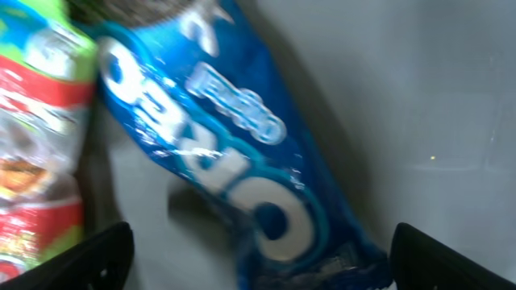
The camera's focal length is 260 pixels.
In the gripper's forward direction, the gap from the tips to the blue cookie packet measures 0.8 cm.
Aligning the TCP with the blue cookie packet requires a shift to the left.
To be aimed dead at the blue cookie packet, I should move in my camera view up.
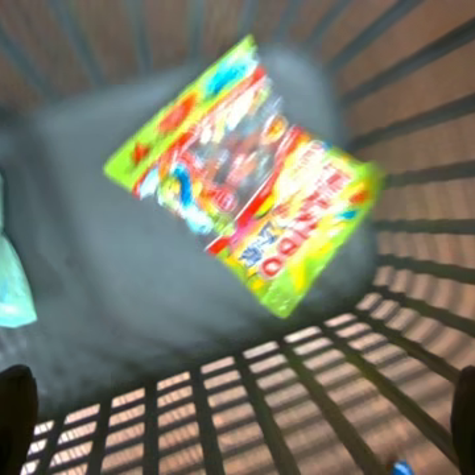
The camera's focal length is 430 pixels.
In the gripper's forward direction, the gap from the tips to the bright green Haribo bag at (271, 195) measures 26.2 cm.
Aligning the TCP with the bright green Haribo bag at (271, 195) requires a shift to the right.
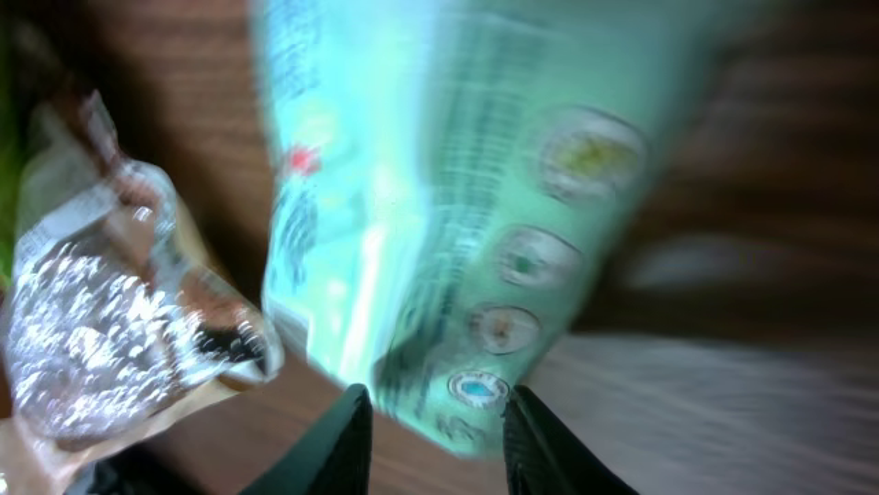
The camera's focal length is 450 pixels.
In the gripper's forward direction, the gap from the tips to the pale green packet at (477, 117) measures 1.4 cm.
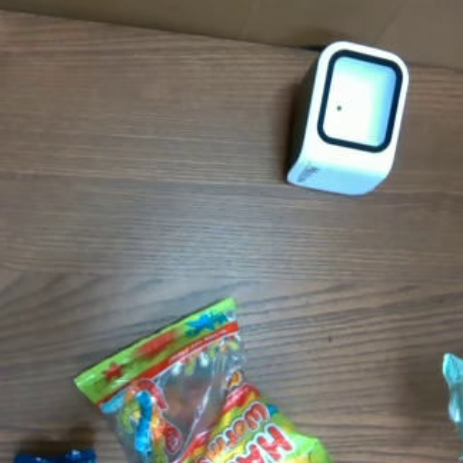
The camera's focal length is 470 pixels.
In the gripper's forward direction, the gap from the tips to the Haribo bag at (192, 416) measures 18.0 cm.
